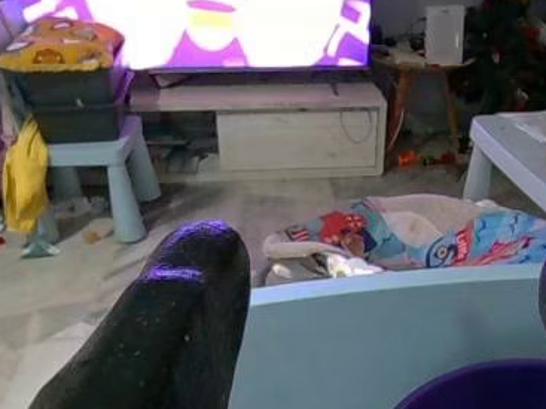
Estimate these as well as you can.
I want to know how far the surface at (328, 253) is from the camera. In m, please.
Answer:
That's 1.167m.
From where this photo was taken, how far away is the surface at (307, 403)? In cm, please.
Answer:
50.0cm.
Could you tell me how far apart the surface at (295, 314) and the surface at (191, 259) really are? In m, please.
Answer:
Around 0.402m.
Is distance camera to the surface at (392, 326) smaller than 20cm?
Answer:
no
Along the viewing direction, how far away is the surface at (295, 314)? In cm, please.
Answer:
The surface at (295, 314) sits about 47.5cm away.
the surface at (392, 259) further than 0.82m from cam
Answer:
yes
